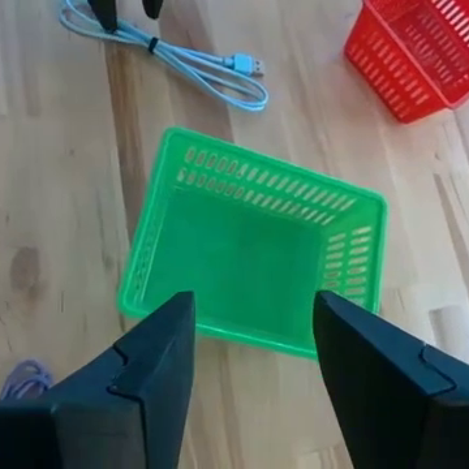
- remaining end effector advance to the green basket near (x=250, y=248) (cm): 18.3
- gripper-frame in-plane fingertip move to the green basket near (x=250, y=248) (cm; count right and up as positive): [1.1, -5.8]
